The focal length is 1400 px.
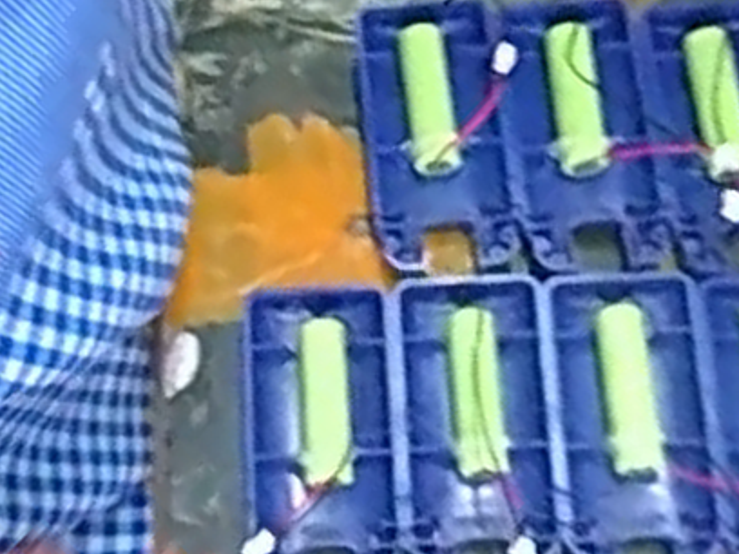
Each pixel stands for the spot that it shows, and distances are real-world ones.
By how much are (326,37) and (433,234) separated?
0.083 meters

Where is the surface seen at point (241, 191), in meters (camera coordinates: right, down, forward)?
(-0.042, -0.028, 0.455)

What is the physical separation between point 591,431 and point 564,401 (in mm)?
12

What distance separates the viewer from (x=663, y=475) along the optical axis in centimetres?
41.4

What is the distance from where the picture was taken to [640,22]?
0.465 metres

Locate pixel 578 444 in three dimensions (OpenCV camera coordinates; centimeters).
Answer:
(6.1, 4.9, 41.6)

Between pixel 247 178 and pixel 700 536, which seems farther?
pixel 247 178

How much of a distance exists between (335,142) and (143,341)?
0.307 feet

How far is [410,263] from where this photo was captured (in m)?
0.433

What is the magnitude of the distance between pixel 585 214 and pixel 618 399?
6.2 centimetres

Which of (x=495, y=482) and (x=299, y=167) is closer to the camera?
(x=495, y=482)

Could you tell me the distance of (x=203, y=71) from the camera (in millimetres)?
472

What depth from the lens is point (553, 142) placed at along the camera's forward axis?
453 millimetres

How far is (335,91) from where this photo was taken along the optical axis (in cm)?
46.8

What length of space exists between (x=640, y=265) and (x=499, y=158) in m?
0.056

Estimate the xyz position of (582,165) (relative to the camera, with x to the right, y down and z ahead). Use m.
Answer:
(0.067, -0.035, 0.448)

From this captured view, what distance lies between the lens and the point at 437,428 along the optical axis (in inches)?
16.40

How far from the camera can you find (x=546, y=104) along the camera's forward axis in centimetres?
45.9

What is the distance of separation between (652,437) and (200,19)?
0.206m

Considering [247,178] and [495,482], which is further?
[247,178]

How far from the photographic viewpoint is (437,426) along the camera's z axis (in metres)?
0.417
